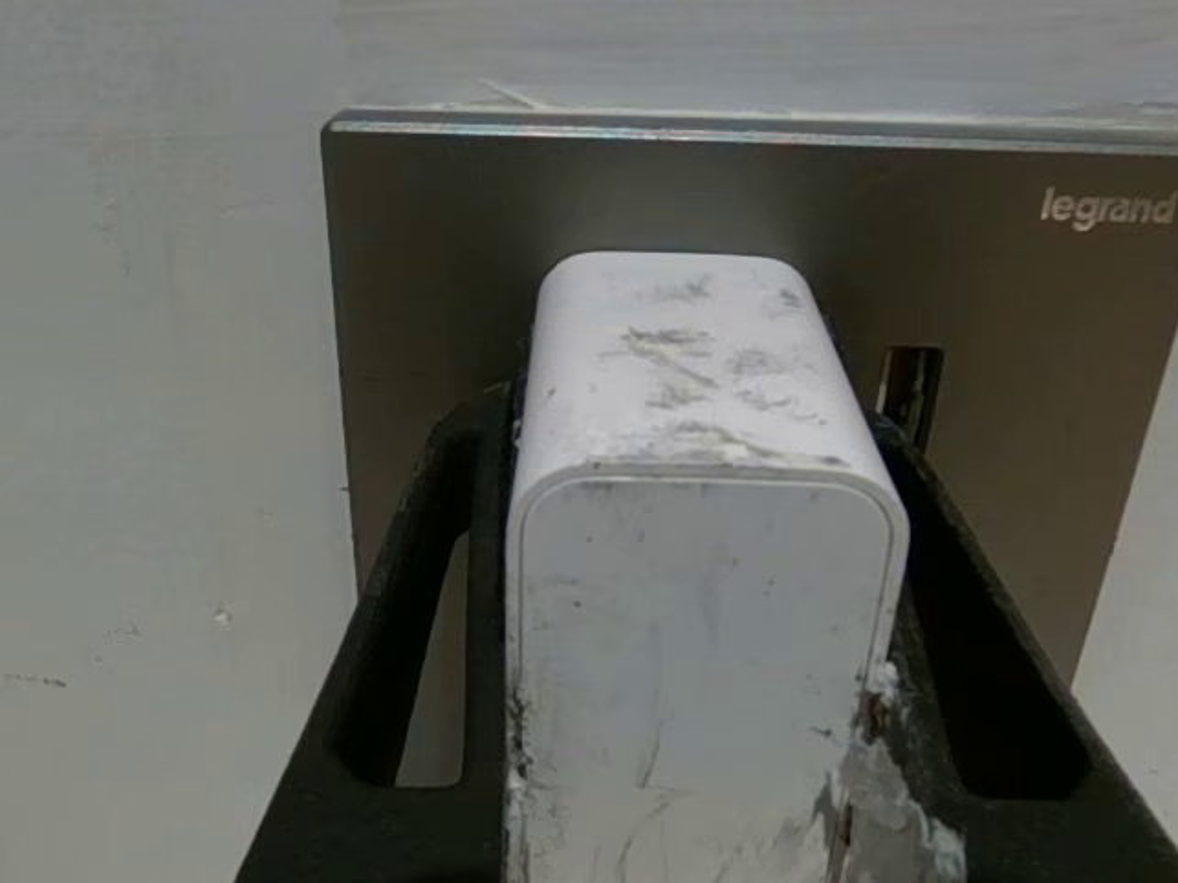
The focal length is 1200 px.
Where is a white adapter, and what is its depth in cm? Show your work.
Location: (700, 671)
Opposite edges: (507, 613), (889, 643)
Apparent span = sqrt((889 - 507)^2 + (643 - 613)^2) = 383 px
True span ≈ 3.1 cm
Depth = focal length * true span / apparent span = 1200 * 3.1 / 383 = 9.7 cm
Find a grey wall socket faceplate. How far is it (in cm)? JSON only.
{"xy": [1072, 361], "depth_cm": 12.9}
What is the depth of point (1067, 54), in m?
0.122
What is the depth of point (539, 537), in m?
0.092
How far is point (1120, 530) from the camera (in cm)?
14.0
